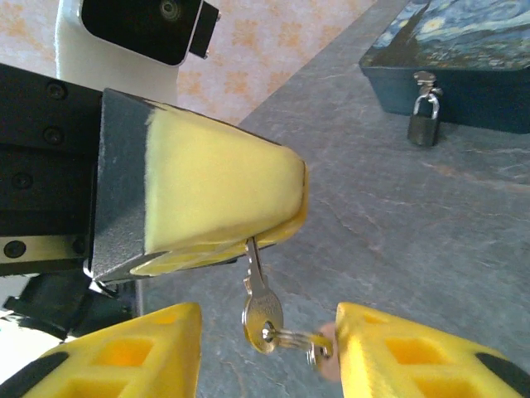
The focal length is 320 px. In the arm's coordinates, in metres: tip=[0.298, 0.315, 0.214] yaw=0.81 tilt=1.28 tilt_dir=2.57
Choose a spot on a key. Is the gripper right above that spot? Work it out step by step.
Key: pixel (257, 290)
Going straight down, the gripper lands at: (269, 318)
Gap right in the image ≈ 0.003 m
Gap up in the image ≈ 0.003 m
Image right, in the arm's axes = (cos(yaw), sin(yaw)) = (cos(0.81), sin(0.81)) = (0.689, 0.724)
Image up, in the arm's axes = (-sin(yaw), cos(yaw)) = (-0.724, 0.689)
Move = gap right × image right + gap up × image up = 0.003 × (0.689, 0.724) + 0.003 × (-0.724, 0.689) = (0.000, 0.004) m
Goal = tip + move = (0.298, 0.315) + (0.000, 0.004) = (0.298, 0.319) m
Distance to move = √(0.000² + 0.004²) = 0.004 m
Lined up (within 0.02 m)? 0.004 < 0.02, so yes
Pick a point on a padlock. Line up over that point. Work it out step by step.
Padlock: pixel (424, 123)
Going straight down, the gripper lands at: (269, 318)
Gap right in the image ≈ 0.083 m
Gap up in the image ≈ 0.241 m
Image right, in the arm's axes = (cos(yaw), sin(yaw)) = (cos(0.81), sin(0.81)) = (0.689, 0.724)
Image up, in the arm's axes = (-sin(yaw), cos(yaw)) = (-0.724, 0.689)
Move = gap right × image right + gap up × image up = 0.083 × (0.689, 0.724) + 0.241 × (-0.724, 0.689) = (-0.117, 0.226) m
Goal = tip + move = (0.298, 0.315) + (-0.117, 0.226) = (0.181, 0.541) m
Distance to move = √((-0.117)² + 0.226²) = 0.254 m
Already lined up (within 0.02 m)? 0.254 ≥ 0.02, so no
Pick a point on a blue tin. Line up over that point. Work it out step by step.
Blue tin: pixel (464, 75)
Going straight down, the gripper lands at: (269, 318)
Gap right in the image ≈ 0.122 m
Gap up in the image ≈ 0.226 m
Image right, in the arm's axes = (cos(yaw), sin(yaw)) = (cos(0.81), sin(0.81)) = (0.689, 0.724)
Image up, in the arm's axes = (-sin(yaw), cos(yaw)) = (-0.724, 0.689)
Move = gap right × image right + gap up × image up = 0.122 × (0.689, 0.724) + 0.226 × (-0.724, 0.689) = (-0.080, 0.244) m
Goal = tip + move = (0.298, 0.315) + (-0.080, 0.244) = (0.218, 0.559) m
Distance to move = √((-0.080)² + 0.244²) = 0.257 m
Already lined up (within 0.02 m)? 0.257 ≥ 0.02, so no
